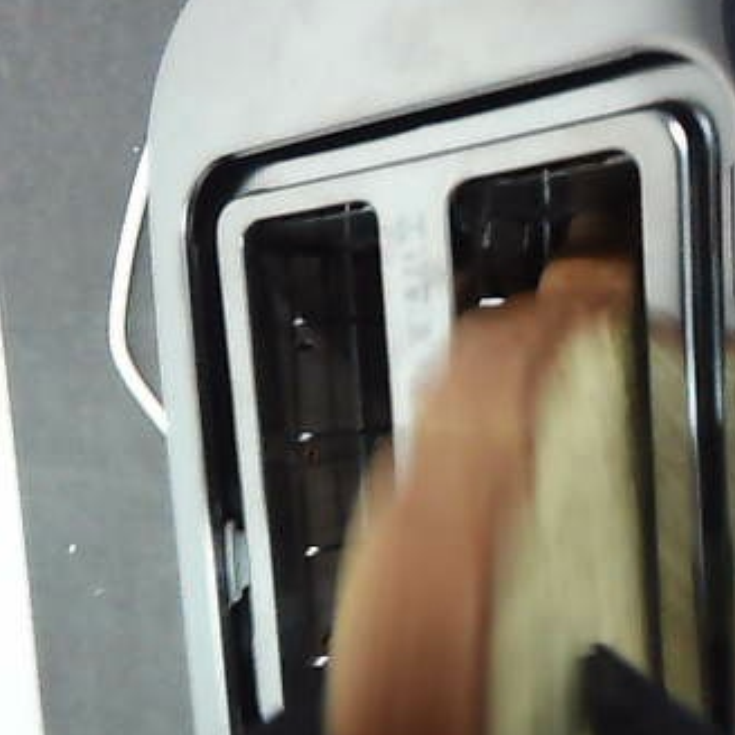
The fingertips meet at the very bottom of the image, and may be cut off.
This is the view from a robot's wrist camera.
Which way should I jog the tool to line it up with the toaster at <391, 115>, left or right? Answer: Left
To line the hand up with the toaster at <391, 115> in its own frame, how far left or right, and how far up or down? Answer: 1.7 centimeters left, 6.7 centimeters up
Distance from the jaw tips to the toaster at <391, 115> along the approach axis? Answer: 8.4 centimeters
